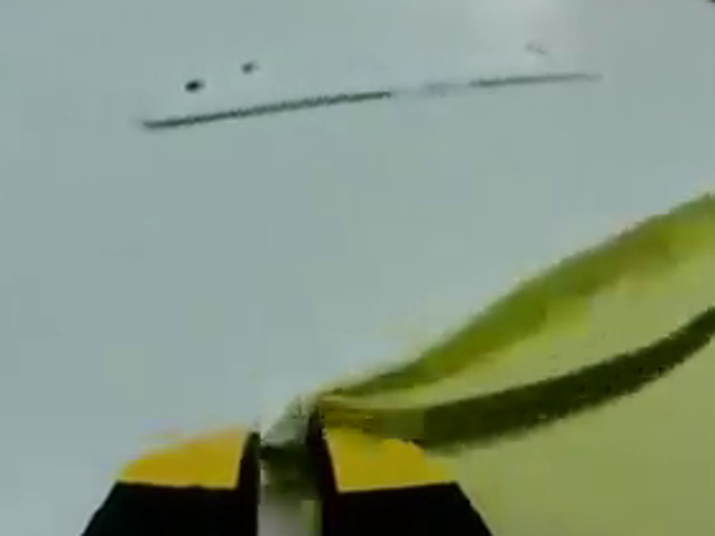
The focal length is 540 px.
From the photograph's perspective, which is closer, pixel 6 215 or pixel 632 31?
pixel 6 215

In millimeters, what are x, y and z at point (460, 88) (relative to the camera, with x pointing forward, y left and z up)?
(281, -58, 96)

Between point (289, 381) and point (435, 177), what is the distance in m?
0.11

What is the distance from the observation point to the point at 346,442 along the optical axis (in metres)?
0.11

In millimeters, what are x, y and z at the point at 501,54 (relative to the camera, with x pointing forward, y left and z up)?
(317, -95, 131)

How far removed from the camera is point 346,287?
17.9cm

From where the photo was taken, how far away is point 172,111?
235 mm

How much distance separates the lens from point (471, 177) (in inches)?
8.93

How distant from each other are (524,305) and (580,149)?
0.13 meters

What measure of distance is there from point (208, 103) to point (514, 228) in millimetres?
150

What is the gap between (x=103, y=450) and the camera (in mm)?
129

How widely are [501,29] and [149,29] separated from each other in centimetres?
24.0

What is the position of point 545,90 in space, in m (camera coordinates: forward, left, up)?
(0.292, -0.112, 0.100)

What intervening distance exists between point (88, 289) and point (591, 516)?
168mm

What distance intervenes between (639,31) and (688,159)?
211 mm

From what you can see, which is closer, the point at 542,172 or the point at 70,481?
the point at 70,481

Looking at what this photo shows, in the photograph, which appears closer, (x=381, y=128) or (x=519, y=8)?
(x=381, y=128)

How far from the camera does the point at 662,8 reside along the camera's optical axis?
481 millimetres

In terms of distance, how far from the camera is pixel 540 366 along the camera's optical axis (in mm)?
150

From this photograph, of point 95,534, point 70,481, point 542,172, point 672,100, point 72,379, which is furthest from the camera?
point 672,100

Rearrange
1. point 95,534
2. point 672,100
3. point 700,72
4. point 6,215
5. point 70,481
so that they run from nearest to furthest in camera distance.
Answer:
point 95,534
point 70,481
point 6,215
point 672,100
point 700,72

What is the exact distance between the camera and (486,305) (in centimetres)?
18.1

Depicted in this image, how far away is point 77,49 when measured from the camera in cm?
27.1
